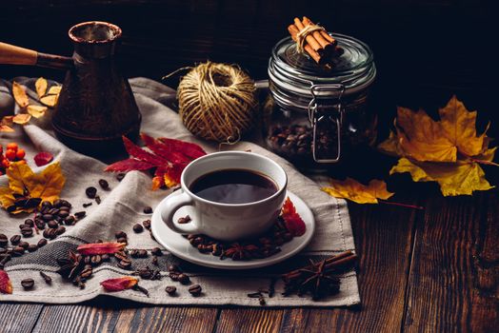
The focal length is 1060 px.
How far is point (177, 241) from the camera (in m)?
0.980
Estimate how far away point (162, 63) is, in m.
1.271
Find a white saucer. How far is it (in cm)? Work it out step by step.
Location: (213, 261)
Opposite edges: (156, 240), (309, 240)
Apparent size = 309 − 156 = 153 px
Actual size ≈ 14.0 cm
Distance = focal length × actual size / apparent size = 1060 × 14.0 / 153 = 97.0 cm
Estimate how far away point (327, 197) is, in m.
1.059
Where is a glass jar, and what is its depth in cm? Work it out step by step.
Location: (319, 104)
Opposite edges: (297, 166), (344, 35)
Apparent size = √((344 − 297)² + (166 − 35)²) = 139 px
Actual size ≈ 14.5 cm
Distance = focal length × actual size / apparent size = 1060 × 14.5 / 139 = 110.6 cm
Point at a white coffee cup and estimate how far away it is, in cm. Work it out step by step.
Location: (227, 212)
Opposite edges: (161, 215), (287, 183)
Apparent size = √((287 − 161)² + (215 − 183)²) = 130 px
Actual size ≈ 11.7 cm
Distance = focal length × actual size / apparent size = 1060 × 11.7 / 130 = 95.4 cm
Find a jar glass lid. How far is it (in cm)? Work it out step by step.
Location: (314, 73)
Opposite edges: (269, 68), (373, 65)
Apparent size = √((373 − 269)² + (68 − 65)²) = 104 px
Actual size ≈ 10.7 cm
Distance = focal length × actual size / apparent size = 1060 × 10.7 / 104 = 109.1 cm
